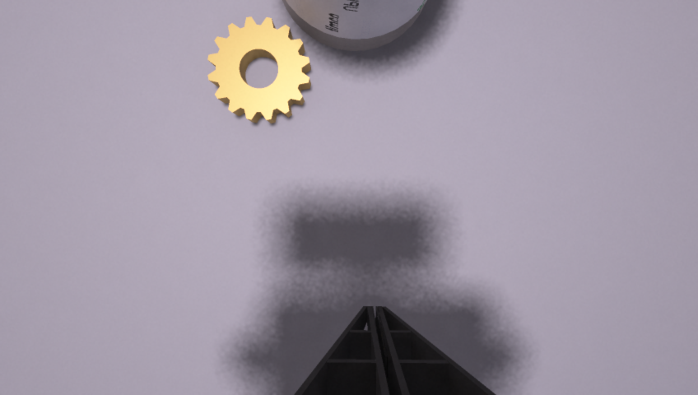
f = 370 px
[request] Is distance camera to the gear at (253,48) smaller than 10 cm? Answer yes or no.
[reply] no
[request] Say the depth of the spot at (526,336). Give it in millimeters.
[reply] Close to 179 mm.
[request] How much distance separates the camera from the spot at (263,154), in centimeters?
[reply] I'd estimate 17.0 cm.
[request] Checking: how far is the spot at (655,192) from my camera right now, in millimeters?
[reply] 177 mm, roughly.
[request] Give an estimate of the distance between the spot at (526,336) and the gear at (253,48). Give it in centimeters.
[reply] They're about 18.2 cm apart.
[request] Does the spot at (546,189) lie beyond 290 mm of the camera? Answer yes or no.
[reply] no
